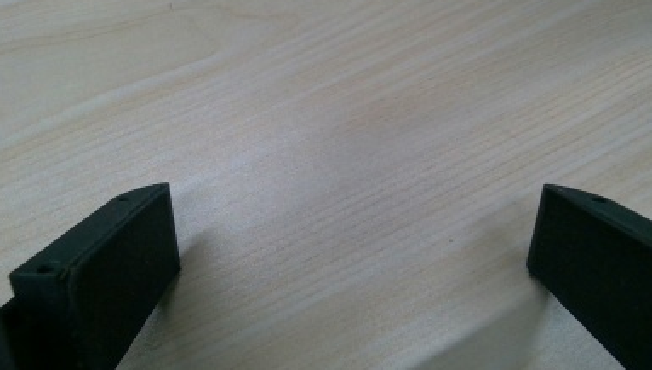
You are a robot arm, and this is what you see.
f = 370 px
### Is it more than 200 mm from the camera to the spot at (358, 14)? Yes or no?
No.

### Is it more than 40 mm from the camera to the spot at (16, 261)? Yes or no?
Yes.

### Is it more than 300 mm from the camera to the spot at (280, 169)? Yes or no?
No.

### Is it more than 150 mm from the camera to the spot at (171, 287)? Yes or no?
No.

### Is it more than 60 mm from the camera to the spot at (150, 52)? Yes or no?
Yes.

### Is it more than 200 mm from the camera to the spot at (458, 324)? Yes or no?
No.

